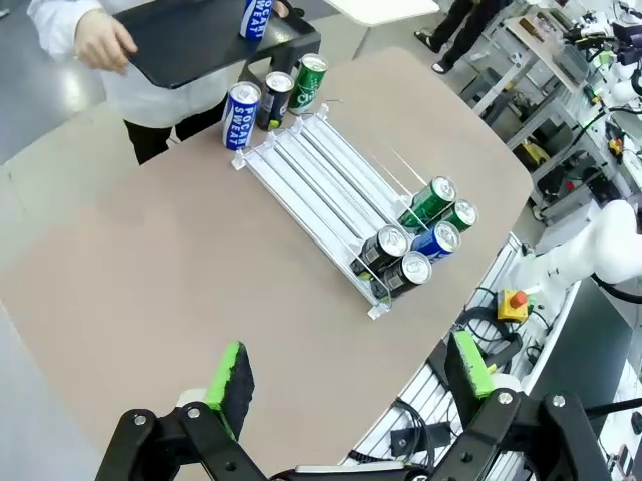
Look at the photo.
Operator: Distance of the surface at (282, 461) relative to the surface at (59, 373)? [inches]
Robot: As the crow flies, the surface at (59, 373) to the surface at (282, 461) is 14.6in.
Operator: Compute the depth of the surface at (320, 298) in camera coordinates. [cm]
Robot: The surface at (320, 298) lies at roughly 60.8cm from the camera.
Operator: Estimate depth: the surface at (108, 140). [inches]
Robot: In this image, the depth of the surface at (108, 140) is roughly 59.4in.
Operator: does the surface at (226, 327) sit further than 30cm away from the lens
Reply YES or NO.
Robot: YES.
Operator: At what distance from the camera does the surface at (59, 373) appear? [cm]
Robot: The z-distance from the camera to the surface at (59, 373) is 42.2cm.
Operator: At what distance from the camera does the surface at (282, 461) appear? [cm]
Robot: From the viewpoint of this photo, the surface at (282, 461) is 49.2cm away.
